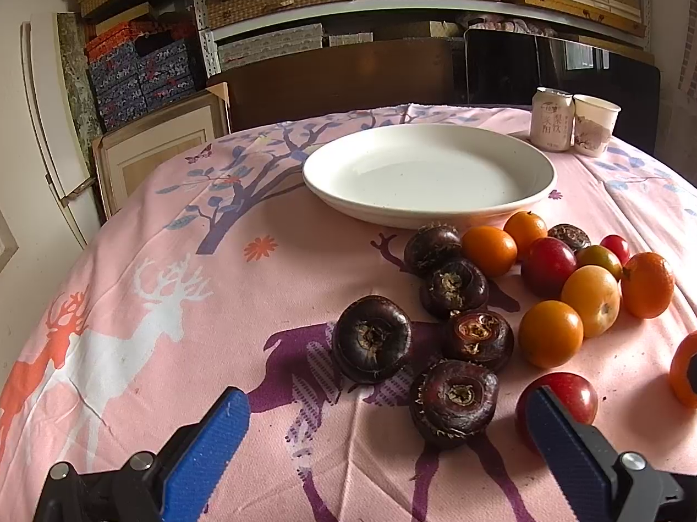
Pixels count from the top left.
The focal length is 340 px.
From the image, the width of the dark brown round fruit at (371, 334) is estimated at 4 cm.
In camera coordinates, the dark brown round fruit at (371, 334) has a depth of 17 cm.
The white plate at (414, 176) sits 35 cm from the camera.
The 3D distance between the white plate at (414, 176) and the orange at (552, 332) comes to 25 cm.
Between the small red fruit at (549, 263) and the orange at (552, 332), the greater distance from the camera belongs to the small red fruit.
